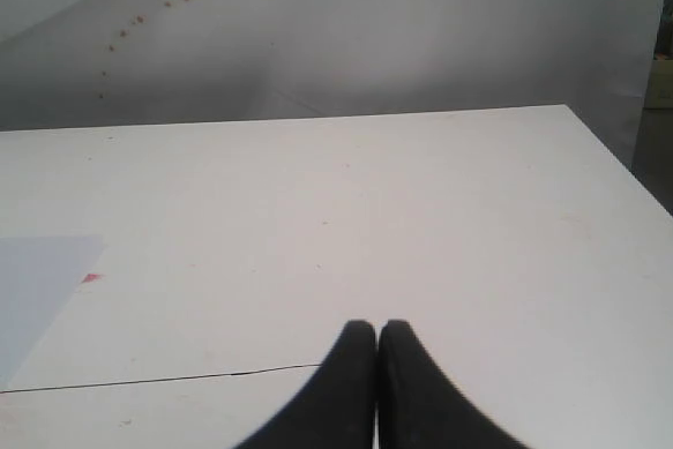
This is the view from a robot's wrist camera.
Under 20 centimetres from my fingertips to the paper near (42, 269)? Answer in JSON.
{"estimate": false}
